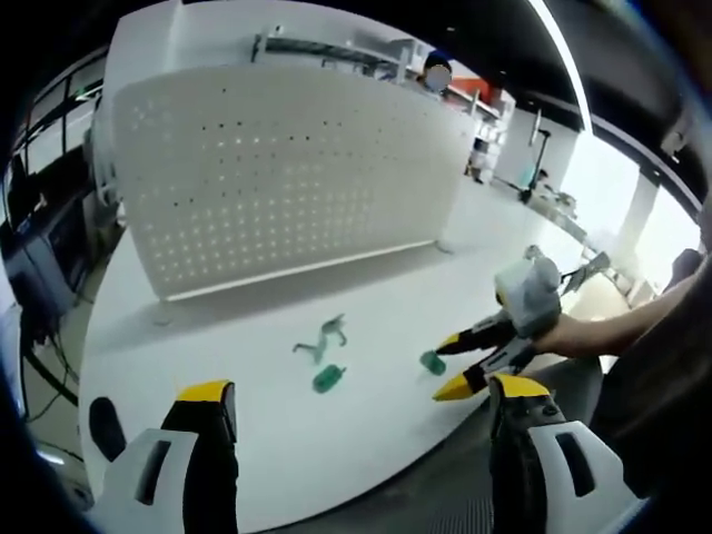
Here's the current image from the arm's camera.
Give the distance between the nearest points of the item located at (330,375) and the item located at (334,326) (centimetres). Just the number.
2.1
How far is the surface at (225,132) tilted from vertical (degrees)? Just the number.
1
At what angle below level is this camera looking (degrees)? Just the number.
36
